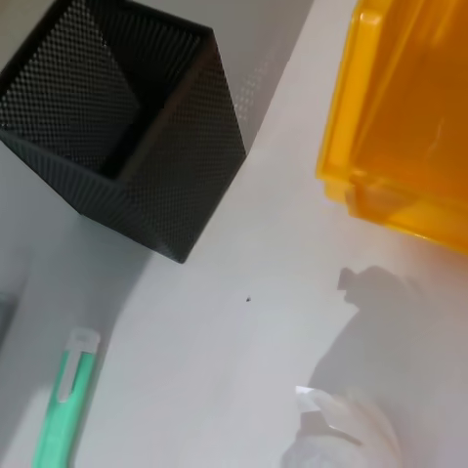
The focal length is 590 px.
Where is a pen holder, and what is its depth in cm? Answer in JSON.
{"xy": [111, 102], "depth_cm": 30.7}
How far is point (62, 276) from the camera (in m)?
0.32
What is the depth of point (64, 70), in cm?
26.9
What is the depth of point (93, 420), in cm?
28.9
